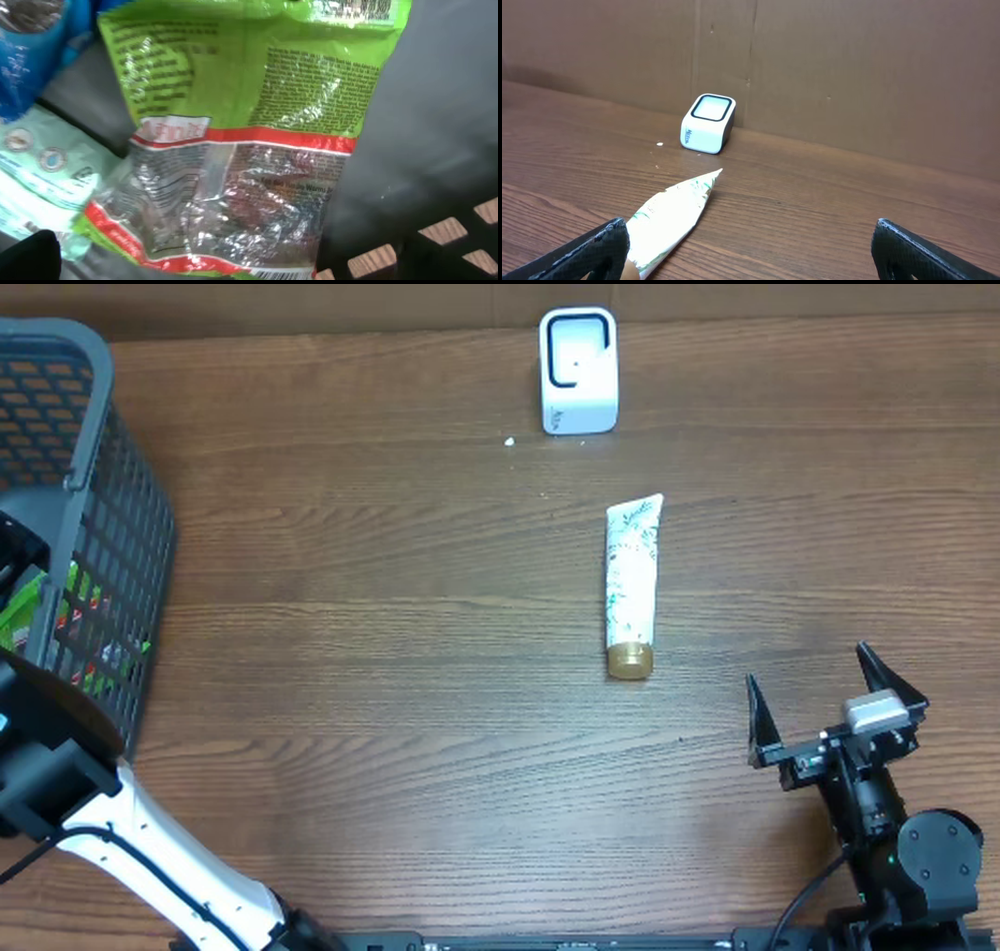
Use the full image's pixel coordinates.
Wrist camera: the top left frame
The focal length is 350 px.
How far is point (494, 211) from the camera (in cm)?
17.7
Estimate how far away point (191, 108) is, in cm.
14.7
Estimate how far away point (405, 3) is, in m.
0.16
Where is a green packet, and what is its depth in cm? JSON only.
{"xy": [244, 127], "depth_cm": 15.8}
